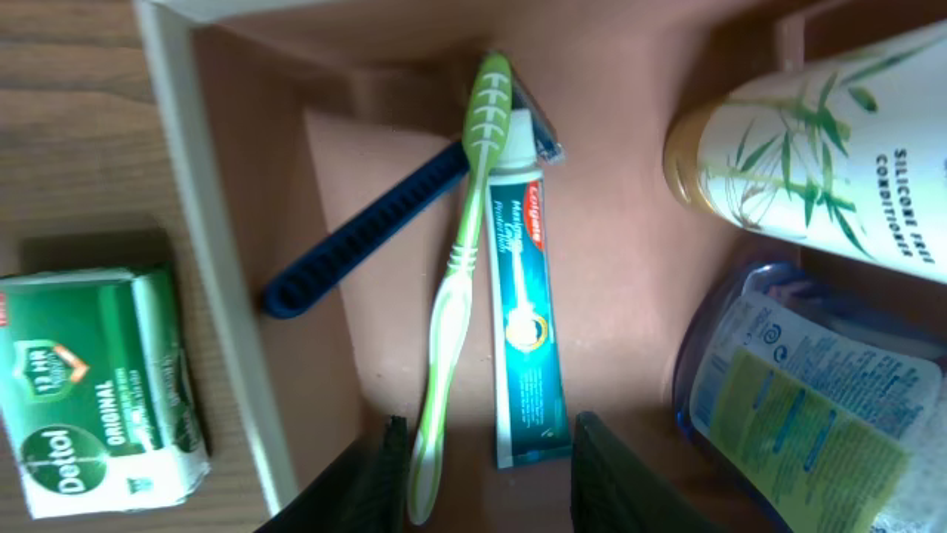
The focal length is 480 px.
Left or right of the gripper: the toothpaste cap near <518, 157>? Right.
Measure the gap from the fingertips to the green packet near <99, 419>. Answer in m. 0.14 meters.
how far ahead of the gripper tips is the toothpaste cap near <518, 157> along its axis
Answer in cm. 10 centimeters.
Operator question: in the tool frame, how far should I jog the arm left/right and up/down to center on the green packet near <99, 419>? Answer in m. Left: 0.13 meters and down: 0.04 meters.
